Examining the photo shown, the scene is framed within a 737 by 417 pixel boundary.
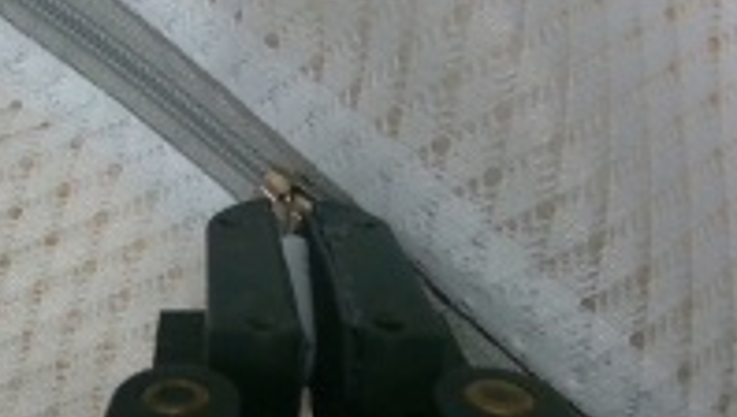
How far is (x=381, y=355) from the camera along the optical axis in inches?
2.91

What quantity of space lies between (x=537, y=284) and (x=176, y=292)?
0.150 feet

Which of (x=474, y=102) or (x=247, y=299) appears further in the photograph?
(x=474, y=102)

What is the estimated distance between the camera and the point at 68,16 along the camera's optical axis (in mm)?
122

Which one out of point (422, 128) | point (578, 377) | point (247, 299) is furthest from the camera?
point (422, 128)

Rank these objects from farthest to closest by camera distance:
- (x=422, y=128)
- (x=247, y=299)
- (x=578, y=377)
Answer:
(x=422, y=128) → (x=578, y=377) → (x=247, y=299)

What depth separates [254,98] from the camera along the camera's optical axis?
104 mm

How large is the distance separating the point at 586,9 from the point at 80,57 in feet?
0.24

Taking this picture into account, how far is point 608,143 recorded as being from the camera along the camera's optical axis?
11.9 centimetres

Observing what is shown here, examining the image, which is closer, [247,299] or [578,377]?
[247,299]

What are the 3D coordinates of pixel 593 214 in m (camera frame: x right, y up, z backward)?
(0.030, -0.001, -0.119)

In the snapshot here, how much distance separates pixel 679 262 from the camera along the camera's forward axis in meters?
0.12

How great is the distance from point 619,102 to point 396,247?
4.6 centimetres

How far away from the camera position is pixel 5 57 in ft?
0.40

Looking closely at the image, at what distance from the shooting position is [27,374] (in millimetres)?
116

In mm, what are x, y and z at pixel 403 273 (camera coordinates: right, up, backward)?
(3, -7, -85)

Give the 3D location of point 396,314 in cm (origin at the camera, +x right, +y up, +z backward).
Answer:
(0.2, -1.0, -7.7)

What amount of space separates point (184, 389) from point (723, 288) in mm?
79

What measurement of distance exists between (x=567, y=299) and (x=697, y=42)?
3.9cm

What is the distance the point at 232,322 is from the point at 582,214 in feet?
0.20

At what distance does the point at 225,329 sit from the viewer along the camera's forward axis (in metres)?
0.07

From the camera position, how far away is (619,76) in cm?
11.9

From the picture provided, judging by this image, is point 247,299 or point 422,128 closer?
point 247,299
